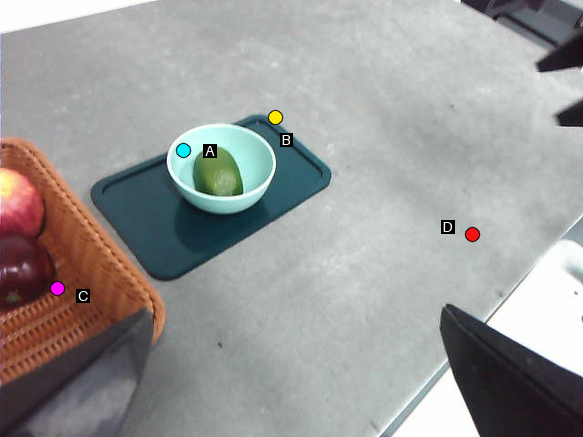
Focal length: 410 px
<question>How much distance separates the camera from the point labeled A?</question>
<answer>491 millimeters.</answer>
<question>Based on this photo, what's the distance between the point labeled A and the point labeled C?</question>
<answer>199 millimeters.</answer>
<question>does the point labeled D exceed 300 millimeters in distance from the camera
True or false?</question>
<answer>True.</answer>
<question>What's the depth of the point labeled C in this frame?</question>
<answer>403 millimeters.</answer>
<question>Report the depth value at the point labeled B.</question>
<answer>624 millimeters.</answer>
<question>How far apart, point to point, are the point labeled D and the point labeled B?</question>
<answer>325 millimeters.</answer>
